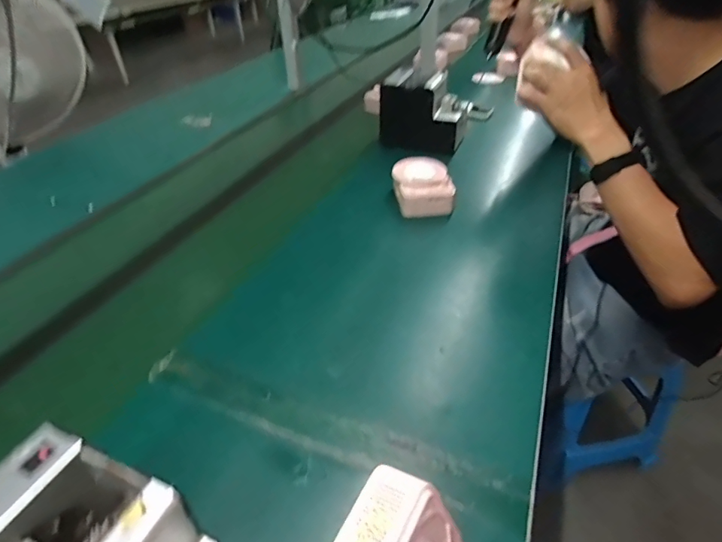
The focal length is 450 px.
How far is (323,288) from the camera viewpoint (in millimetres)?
901

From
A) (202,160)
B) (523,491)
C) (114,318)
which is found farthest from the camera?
(202,160)

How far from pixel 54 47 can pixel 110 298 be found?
0.733 metres

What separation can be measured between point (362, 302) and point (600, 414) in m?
0.849

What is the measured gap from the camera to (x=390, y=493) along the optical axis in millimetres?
306

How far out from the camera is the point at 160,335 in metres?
0.848

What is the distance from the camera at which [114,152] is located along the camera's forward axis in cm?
135.9

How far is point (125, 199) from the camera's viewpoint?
133.1cm

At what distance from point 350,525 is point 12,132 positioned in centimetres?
140.8

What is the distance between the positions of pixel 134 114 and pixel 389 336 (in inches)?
41.37

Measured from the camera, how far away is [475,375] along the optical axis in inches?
34.51

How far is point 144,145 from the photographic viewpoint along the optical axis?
1.385 m

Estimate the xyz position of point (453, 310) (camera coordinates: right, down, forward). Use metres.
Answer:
(0.189, 0.080, 0.907)

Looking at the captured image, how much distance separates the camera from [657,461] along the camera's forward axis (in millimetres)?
1094

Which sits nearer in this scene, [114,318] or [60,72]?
[114,318]

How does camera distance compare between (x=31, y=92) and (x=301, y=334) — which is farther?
(x=31, y=92)

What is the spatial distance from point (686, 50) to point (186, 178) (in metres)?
1.287

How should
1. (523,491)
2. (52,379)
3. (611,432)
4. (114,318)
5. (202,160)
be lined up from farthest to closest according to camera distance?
(202,160)
(611,432)
(114,318)
(52,379)
(523,491)

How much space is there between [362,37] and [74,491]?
2267mm

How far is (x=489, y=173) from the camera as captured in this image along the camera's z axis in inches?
38.29

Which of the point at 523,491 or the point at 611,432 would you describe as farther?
the point at 611,432

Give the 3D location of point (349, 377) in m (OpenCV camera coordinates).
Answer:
(-0.023, 0.213, 0.896)

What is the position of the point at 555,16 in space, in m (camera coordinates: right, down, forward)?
(0.990, -1.292, 2.274)
